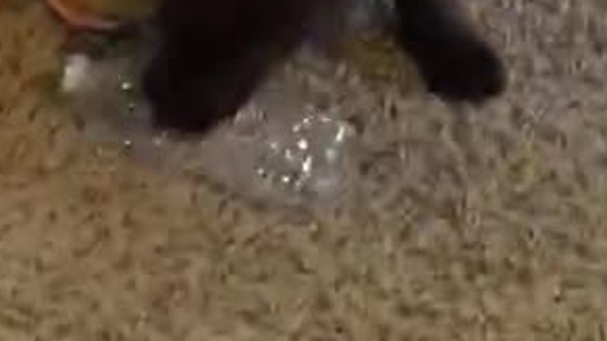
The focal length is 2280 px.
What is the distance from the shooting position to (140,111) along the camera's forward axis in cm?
141

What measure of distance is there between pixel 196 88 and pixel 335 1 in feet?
0.34

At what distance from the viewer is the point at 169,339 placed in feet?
4.28

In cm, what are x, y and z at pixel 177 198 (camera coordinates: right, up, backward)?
(-8, -2, -138)

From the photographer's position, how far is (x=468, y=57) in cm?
145

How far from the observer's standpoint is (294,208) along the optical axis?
1383 mm

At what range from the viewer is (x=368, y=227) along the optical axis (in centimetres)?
138

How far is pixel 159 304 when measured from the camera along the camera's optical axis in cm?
132

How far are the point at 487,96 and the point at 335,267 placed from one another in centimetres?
18

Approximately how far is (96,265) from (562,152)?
310mm

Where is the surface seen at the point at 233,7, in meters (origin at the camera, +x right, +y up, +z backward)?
(-0.04, 0.09, -1.31)

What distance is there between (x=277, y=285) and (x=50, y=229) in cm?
14

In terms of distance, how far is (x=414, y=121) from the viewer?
144 cm

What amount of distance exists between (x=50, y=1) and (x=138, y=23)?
7cm

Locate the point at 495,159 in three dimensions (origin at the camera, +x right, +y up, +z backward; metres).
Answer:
(0.12, 0.01, -1.43)

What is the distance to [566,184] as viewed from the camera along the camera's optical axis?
4.68 feet

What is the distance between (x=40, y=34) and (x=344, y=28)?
196 mm

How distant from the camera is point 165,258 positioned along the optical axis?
4.42 ft
